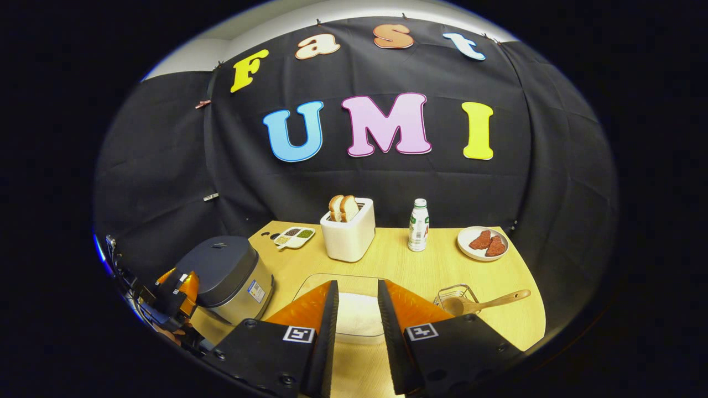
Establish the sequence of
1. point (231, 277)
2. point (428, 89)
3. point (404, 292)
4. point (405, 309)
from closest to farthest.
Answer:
point (405, 309), point (404, 292), point (231, 277), point (428, 89)

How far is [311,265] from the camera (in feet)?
1.83

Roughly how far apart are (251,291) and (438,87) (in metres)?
1.03

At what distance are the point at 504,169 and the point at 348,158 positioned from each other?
2.577ft

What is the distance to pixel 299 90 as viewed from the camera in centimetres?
64.9

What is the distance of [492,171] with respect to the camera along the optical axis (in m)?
0.67

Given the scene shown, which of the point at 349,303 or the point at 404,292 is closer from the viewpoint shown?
the point at 404,292

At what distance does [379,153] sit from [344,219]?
387mm

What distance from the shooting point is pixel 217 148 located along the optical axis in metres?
0.79

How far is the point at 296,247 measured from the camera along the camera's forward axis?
637mm

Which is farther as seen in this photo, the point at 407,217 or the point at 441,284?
the point at 407,217

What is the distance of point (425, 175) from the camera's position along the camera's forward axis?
74.3cm

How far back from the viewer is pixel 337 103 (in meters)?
0.67

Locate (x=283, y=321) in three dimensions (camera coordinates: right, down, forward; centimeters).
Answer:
(-4.2, 7.7, 7.5)

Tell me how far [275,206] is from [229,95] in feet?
2.81

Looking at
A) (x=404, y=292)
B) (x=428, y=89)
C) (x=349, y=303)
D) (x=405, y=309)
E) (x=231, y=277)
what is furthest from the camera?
(x=428, y=89)

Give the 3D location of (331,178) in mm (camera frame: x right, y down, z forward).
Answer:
(-118, -139, 810)

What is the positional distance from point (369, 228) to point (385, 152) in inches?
14.75

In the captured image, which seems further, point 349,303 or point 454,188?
point 454,188

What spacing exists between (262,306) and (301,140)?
2.468 ft

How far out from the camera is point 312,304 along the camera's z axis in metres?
0.10

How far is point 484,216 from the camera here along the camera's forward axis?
0.75 meters

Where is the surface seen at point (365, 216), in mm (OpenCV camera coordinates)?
(29, 46, 585)
